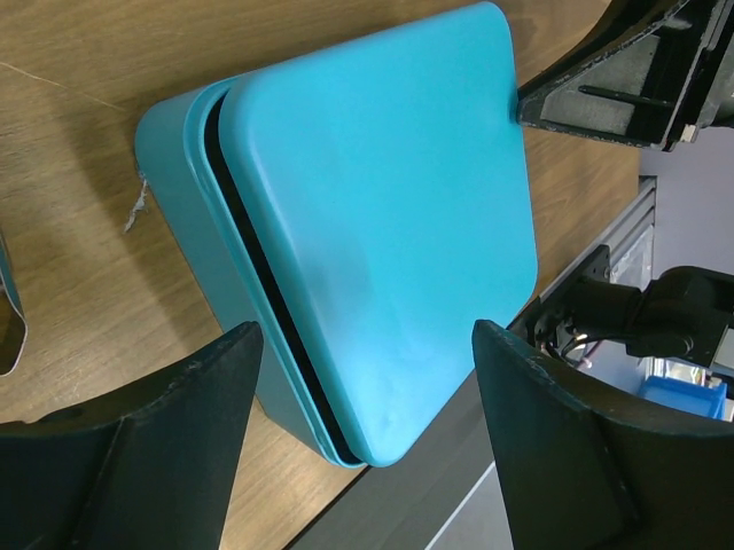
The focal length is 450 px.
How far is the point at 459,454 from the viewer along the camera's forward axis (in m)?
0.40

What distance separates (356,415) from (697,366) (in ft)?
1.23

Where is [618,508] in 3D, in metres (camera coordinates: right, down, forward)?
(0.036, 0.033, 0.064)

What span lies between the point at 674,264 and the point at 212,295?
2.513 ft

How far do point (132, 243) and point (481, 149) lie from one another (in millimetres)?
174

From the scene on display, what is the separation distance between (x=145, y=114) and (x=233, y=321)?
0.09 meters

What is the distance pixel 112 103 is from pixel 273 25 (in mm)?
87

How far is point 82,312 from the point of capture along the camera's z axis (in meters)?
0.18

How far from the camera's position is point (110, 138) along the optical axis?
6.91 inches

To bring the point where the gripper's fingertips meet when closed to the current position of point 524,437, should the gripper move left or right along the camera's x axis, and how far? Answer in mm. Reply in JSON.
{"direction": "right", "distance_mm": 37}

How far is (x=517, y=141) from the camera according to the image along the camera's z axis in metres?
0.26

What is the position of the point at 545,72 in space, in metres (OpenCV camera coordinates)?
(0.098, -0.116, 0.250)

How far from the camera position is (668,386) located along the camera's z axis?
0.80 metres

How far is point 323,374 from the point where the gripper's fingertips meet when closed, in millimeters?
44

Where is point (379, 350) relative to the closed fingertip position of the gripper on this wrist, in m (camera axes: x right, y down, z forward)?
(0.005, 0.014, 0.050)

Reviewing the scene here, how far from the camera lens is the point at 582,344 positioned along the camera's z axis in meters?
0.51

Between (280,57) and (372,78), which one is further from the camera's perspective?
(280,57)

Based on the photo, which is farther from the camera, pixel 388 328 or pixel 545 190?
pixel 545 190

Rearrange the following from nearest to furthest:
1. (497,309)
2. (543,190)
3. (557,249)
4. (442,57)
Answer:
1. (442,57)
2. (497,309)
3. (543,190)
4. (557,249)

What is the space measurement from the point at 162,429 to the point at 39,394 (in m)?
0.13

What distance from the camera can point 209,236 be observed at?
0.17 m

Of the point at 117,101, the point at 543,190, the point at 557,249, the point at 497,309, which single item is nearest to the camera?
the point at 117,101

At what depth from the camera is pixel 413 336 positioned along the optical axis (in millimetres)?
214

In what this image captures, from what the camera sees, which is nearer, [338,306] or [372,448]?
[338,306]

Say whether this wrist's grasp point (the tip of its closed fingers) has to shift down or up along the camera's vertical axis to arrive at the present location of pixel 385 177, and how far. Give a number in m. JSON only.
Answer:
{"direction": "up", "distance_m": 0.060}

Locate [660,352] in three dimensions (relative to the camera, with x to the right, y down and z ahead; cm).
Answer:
(27.5, 7.0, 42.3)

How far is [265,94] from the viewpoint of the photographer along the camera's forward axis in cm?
14.6
